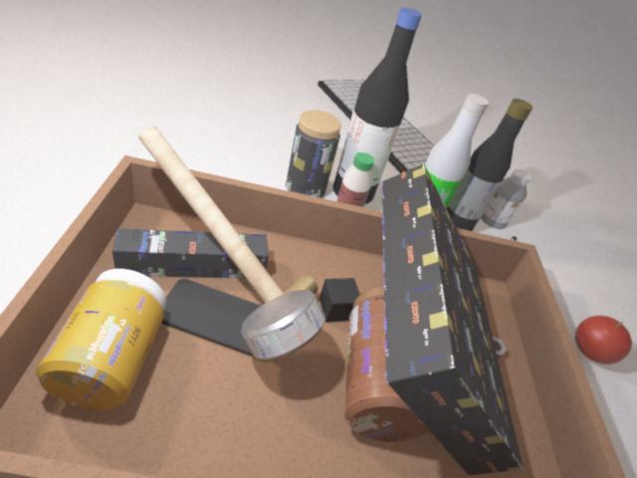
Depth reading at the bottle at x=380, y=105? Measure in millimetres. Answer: Looks like 632 millimetres.
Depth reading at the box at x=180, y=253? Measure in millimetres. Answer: Looks like 537 millimetres.
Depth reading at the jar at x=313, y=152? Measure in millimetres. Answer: Looks like 665 millimetres.
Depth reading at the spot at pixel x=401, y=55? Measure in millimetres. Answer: Looks like 605 millimetres.
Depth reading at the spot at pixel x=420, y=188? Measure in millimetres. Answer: Looks like 497 millimetres.
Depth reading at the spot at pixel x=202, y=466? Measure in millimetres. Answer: Looks like 415 millimetres.
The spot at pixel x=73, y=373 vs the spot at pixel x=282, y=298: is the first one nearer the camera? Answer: yes
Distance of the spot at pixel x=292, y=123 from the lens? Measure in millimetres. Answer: Depth: 910 millimetres.
